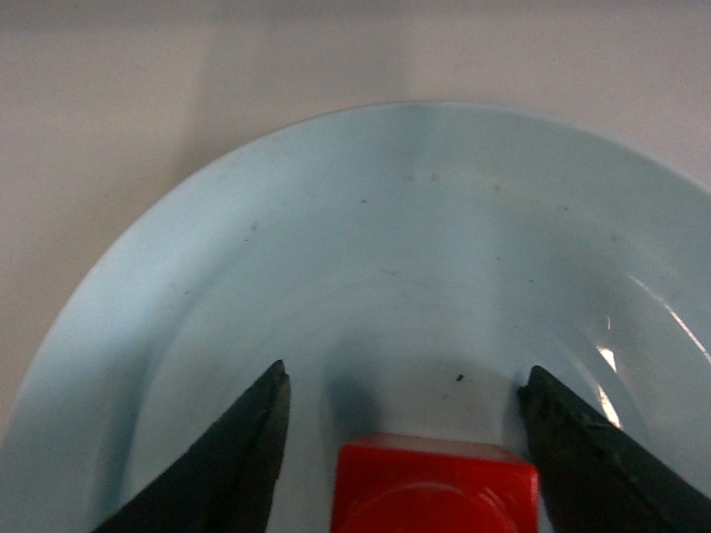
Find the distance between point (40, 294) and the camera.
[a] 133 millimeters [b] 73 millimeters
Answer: a
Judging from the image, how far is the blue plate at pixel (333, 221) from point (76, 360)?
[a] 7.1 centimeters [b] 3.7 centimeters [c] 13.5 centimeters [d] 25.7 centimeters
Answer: a
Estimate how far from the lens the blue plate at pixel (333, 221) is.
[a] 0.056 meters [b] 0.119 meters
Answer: b
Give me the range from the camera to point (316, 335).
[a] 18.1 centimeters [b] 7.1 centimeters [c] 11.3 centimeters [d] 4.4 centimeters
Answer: c
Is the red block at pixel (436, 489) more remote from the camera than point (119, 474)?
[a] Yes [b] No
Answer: b
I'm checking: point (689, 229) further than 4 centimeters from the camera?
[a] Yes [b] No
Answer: a
